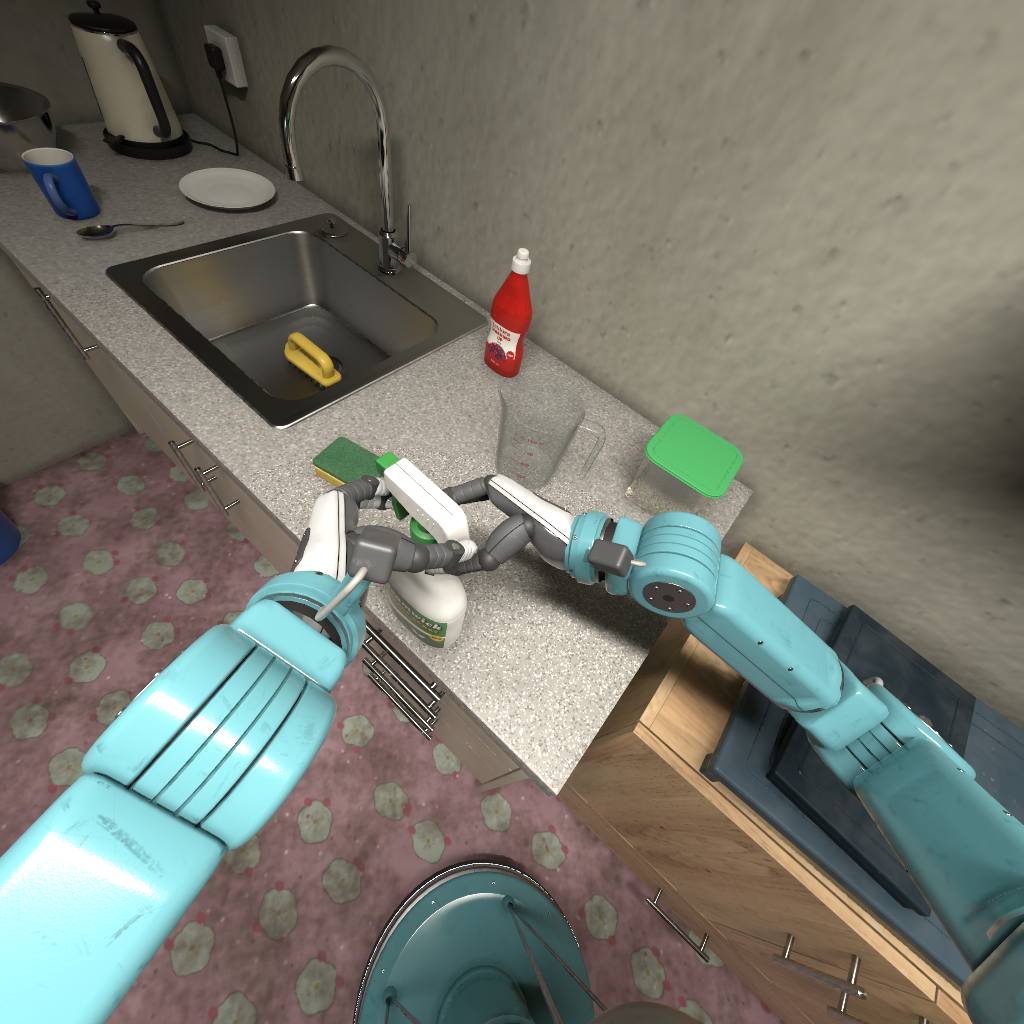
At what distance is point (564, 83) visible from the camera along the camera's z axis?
0.638 m

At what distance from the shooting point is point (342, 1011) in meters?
0.977

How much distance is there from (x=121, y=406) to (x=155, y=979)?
1.603m

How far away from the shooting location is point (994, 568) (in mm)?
640

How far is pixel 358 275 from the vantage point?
39.56 inches

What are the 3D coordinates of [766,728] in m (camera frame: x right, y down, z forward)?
(0.365, 0.311, 0.635)

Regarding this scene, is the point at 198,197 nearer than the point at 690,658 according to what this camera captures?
No

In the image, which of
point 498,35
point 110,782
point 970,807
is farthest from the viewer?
point 498,35

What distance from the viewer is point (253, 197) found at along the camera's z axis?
1.058 meters

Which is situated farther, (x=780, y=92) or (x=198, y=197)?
(x=198, y=197)

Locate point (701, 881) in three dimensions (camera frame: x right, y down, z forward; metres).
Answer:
(0.358, 0.698, 0.836)

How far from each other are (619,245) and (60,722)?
174.6 centimetres

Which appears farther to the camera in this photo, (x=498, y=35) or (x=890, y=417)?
(x=498, y=35)

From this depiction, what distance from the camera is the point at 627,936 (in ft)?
3.723

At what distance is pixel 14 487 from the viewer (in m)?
1.495

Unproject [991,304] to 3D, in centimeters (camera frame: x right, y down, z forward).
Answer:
(53.7, -23.2, 49.5)

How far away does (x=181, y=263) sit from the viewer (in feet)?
2.910

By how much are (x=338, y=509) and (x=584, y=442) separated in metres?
0.571

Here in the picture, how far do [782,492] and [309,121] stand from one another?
1.280 meters

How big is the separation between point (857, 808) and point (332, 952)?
1.164 metres

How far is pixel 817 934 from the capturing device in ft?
2.101

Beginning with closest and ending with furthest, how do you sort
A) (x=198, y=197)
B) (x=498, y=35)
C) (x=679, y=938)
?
(x=498, y=35), (x=198, y=197), (x=679, y=938)

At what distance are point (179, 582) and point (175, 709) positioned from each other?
62.35 inches
